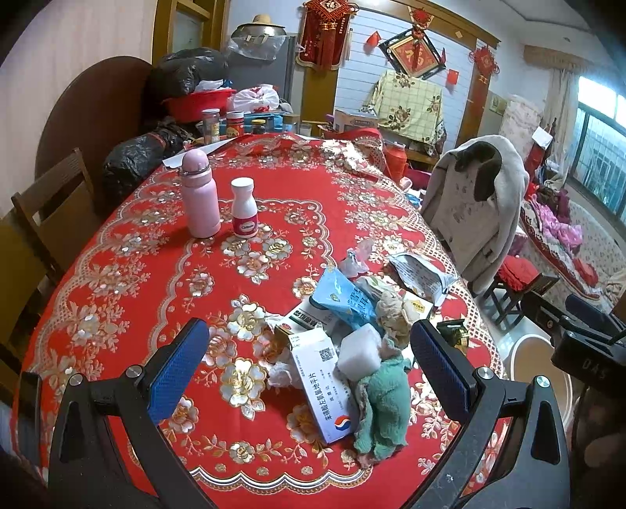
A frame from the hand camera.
**What's the camera's distance to the white foam block at [360, 351]?**
22.3 centimeters

**How far off is the blue packet at [344, 298] from whoever took this picture?**
28.2 centimeters

**Quick one: the white pill bottle at [245, 208] nearer the lens than the green crumpled tissue at [385, 407]?**
no

**Please report the distance between the lens and the white medicine box at [321, 384].**
21.7 centimeters

**Which object, the pink bottle at [200, 196] or the spot at [196, 332], has more distance to the camera?**
the pink bottle at [200, 196]

**Compute the norm of the vector from the white pill bottle at [245, 208] to the white medicine box at [321, 384].**
31.6 centimeters

